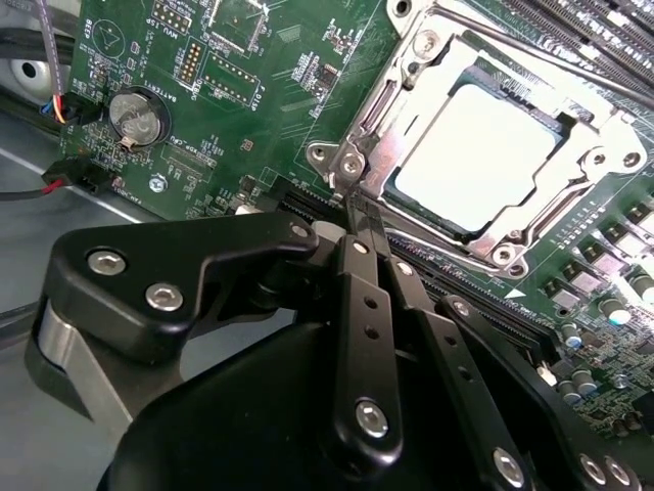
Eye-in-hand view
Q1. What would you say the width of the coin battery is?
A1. Approximately 2 cm.

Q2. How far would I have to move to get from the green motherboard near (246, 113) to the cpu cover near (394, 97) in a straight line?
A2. Looks like 5 cm.

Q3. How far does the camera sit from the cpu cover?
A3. I'd say 13 cm.

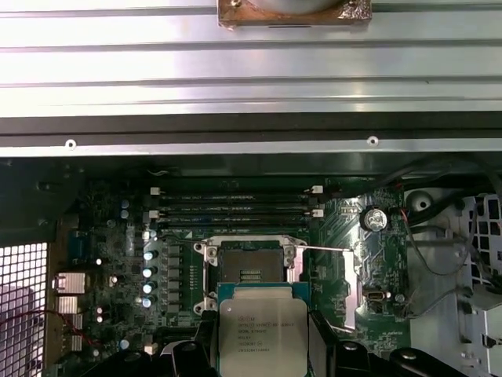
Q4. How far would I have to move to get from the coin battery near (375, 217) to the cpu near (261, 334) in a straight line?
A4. Looks like 18 cm.

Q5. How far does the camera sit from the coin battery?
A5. I'd say 28 cm.

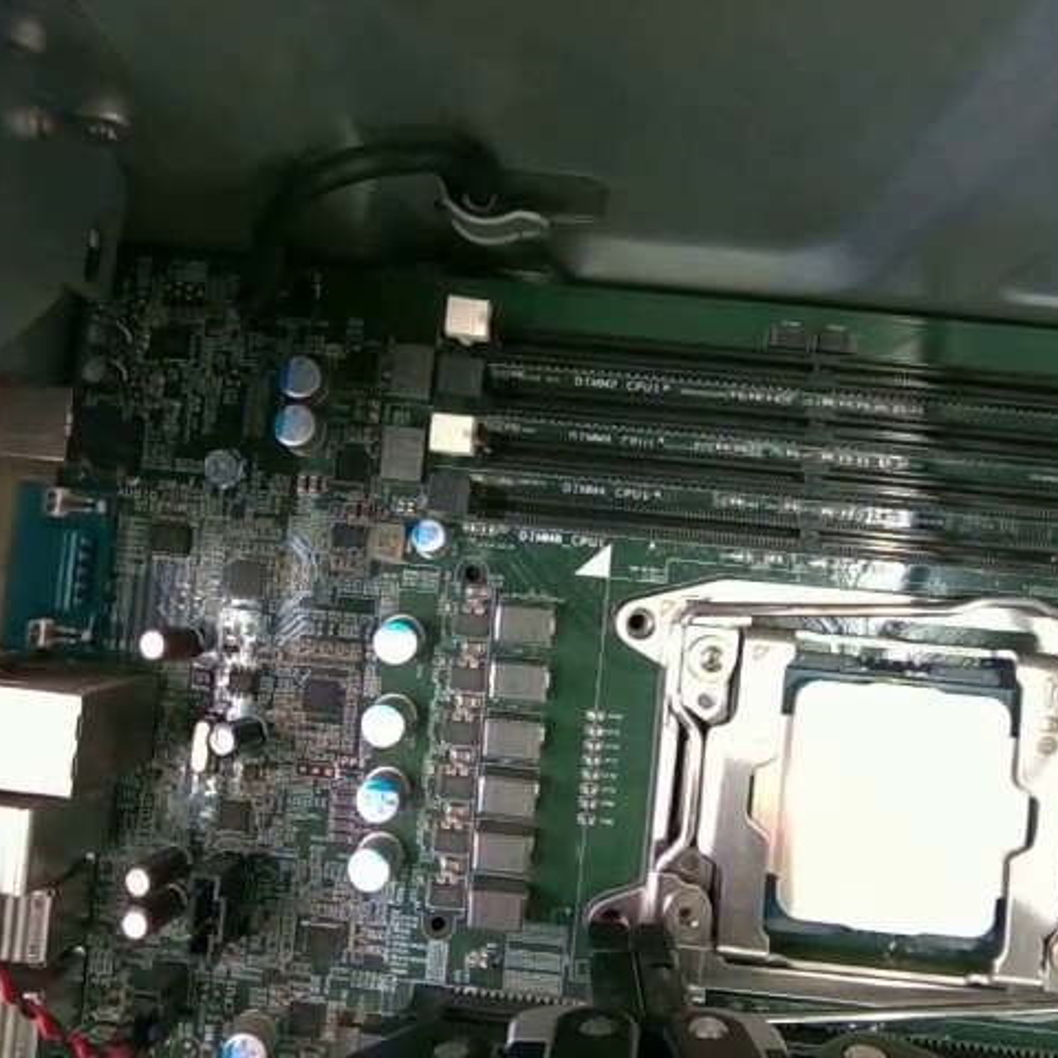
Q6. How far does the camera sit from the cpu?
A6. I'd say 15 cm.

